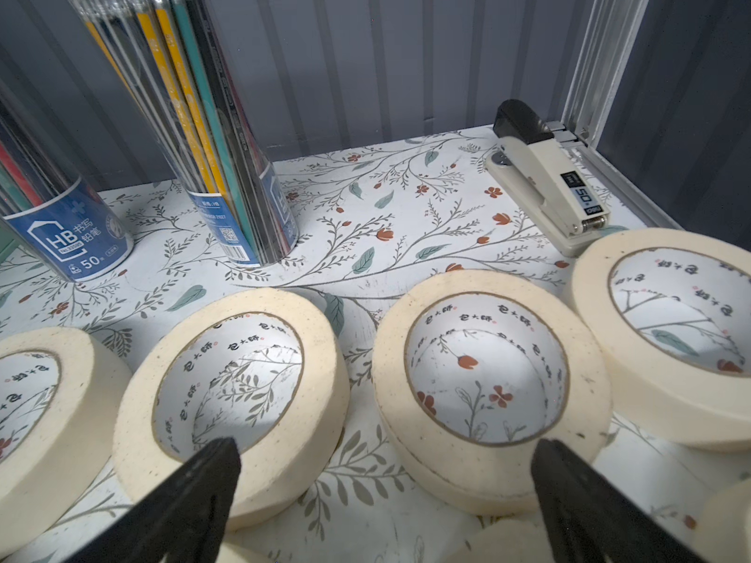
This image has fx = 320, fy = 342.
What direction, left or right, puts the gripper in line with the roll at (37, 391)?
Left.
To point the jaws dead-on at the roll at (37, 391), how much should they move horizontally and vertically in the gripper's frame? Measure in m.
Left: 0.247 m / down: 0.078 m.
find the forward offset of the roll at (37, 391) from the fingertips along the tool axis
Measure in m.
Around 0.099 m.
